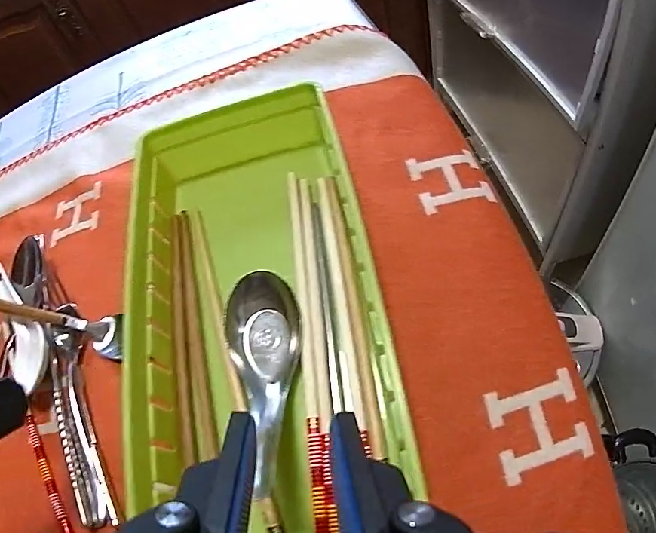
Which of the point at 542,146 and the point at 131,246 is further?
the point at 542,146

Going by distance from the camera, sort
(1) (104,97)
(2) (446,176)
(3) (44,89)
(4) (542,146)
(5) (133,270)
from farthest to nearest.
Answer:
1. (3) (44,89)
2. (4) (542,146)
3. (1) (104,97)
4. (2) (446,176)
5. (5) (133,270)

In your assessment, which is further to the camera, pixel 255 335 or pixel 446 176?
pixel 446 176

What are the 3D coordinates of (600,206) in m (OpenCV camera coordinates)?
(0.447, -0.105, 0.659)

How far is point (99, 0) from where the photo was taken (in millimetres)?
759

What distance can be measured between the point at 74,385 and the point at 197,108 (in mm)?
231

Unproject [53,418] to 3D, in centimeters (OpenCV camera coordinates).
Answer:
(-16.5, 8.9, 23.2)

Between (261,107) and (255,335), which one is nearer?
(255,335)

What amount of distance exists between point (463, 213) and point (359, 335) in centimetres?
9.5

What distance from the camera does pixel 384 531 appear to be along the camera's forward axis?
0.244ft

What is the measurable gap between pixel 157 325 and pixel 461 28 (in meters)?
0.898

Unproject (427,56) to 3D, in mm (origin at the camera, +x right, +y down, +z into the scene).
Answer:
(266, -552, 1108)

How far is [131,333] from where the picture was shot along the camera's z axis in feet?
0.651

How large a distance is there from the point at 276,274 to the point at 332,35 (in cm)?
22.8

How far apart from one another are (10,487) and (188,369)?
149 millimetres

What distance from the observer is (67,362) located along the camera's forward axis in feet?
0.800

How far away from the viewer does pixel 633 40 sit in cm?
39.8

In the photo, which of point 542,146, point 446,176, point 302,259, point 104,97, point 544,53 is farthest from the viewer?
point 542,146

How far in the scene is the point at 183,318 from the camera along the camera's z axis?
9.59 inches

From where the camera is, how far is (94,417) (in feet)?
0.748

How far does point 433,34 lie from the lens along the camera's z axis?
3.270 feet

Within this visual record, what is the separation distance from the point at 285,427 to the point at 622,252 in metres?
0.605

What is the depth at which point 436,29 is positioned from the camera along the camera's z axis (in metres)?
0.965
